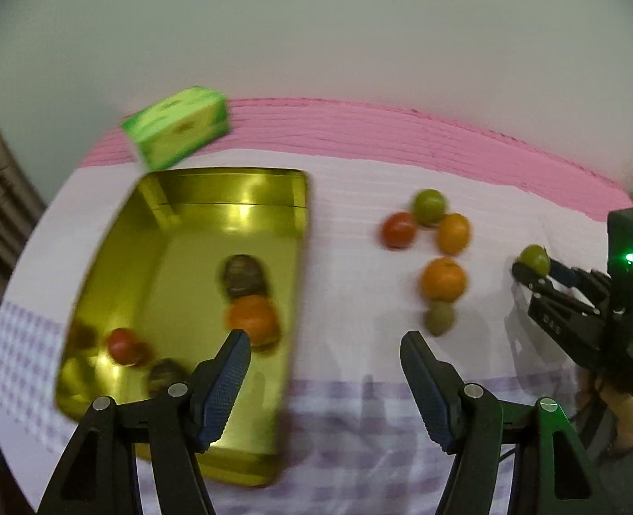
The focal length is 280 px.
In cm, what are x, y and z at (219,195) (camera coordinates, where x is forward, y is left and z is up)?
(26.4, 9.6, 6.2)

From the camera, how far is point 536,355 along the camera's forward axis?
18.7 cm

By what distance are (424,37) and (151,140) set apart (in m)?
0.39

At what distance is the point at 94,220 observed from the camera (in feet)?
0.87

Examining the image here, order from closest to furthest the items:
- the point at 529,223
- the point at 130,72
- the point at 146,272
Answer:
the point at 146,272 < the point at 529,223 < the point at 130,72

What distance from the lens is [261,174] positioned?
23.9cm

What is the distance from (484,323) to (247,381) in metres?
0.20

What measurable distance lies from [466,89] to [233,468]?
1.788 feet

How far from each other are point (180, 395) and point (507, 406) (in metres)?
0.10

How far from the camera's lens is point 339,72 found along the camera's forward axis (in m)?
0.36

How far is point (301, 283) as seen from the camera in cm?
22.7

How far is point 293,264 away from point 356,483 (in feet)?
0.59

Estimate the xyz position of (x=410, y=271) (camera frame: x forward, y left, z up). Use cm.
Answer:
(23.5, -8.2, -1.2)

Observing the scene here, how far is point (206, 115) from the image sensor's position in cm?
30.6

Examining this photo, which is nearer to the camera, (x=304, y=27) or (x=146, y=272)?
(x=146, y=272)

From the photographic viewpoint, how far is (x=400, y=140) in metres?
0.35

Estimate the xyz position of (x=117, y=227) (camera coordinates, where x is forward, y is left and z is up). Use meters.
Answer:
(0.207, 0.182, 0.027)

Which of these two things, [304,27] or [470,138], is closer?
[304,27]

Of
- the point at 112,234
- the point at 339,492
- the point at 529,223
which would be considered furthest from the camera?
the point at 529,223

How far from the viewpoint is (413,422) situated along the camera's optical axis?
16.6cm

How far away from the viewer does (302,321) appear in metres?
0.21

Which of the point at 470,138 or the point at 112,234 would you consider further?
the point at 470,138

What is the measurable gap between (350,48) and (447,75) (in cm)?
15.5
